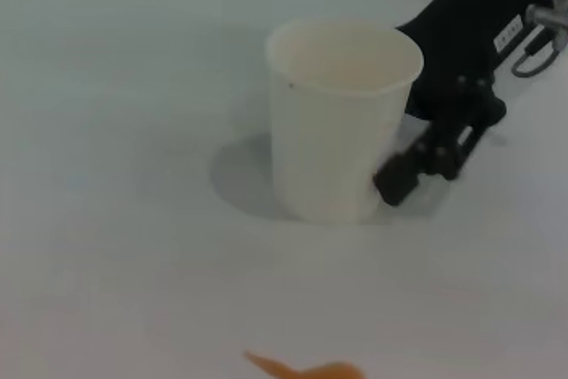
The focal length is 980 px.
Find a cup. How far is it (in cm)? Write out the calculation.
Position in the image: (340, 119)
Edge pixels: (342, 21), (353, 223)
Size in the image = √((353 − 342)² + (223 − 21)²) = 202 px
Physical size ≈ 9.6 cm
Depth = focal length × physical size / size in the image = 980 × 9.6 / 202 = 46.6 cm
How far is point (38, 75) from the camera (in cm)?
57.4
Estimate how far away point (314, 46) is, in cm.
47.5
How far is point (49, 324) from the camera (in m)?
0.403
